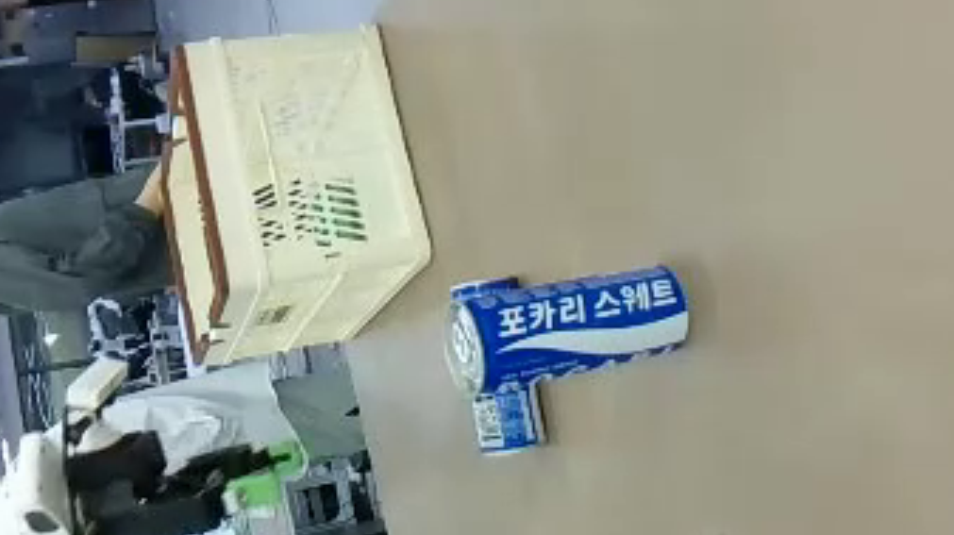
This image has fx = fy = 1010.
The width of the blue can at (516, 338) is 4.8 centimeters.
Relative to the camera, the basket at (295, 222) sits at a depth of 91.7 centimeters.
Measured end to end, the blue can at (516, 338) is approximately 13.8 centimeters.
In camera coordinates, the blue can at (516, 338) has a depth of 54.1 centimeters.
